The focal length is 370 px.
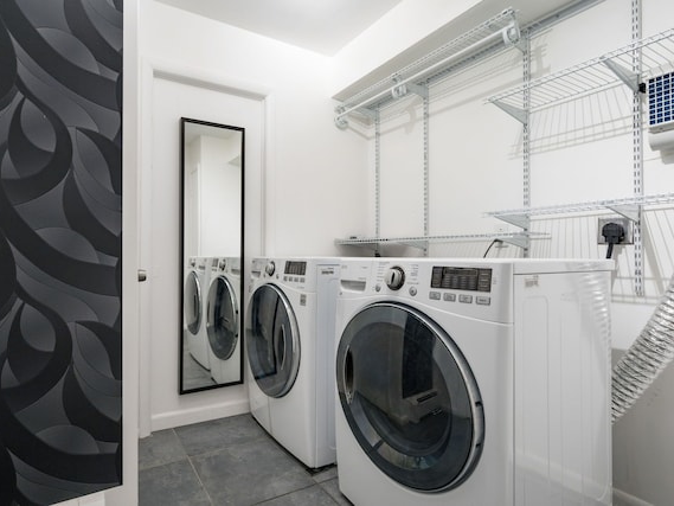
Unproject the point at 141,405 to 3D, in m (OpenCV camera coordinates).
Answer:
(-1.14, 0.89, 2.16)

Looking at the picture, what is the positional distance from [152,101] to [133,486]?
7.06ft

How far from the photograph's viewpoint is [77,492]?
61 centimetres

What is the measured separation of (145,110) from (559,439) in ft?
8.21

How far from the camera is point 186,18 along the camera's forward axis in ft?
7.62

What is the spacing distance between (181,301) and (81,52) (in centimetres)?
192

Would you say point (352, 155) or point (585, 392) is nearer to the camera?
point (585, 392)

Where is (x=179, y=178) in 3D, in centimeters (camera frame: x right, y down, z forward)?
(-99, -47, 234)

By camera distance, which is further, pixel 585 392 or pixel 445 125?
pixel 445 125

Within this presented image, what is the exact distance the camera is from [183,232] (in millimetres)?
2335

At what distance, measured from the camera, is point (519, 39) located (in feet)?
6.13

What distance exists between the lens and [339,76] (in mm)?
2753

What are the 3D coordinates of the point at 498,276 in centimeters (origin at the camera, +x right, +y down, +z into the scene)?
(44, 6, 103)

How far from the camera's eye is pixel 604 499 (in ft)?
4.37

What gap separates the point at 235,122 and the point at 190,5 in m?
0.71

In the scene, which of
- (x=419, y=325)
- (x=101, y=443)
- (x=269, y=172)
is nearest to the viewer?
(x=101, y=443)

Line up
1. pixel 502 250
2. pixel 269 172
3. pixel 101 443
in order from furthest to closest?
1. pixel 269 172
2. pixel 502 250
3. pixel 101 443

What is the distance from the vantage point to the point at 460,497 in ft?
3.62

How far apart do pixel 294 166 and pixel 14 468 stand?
7.76 feet

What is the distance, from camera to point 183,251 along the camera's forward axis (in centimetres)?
234

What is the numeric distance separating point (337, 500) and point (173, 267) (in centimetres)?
158

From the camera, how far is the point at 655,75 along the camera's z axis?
1479 mm

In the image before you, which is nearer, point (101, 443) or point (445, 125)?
point (101, 443)
